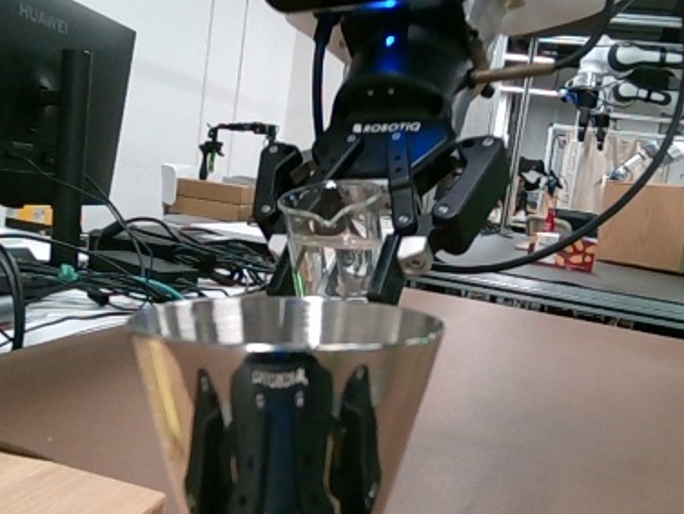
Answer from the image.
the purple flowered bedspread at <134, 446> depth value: Not visible.
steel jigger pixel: <289, 440>
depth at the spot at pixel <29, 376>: 59.9 cm.
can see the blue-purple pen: No.
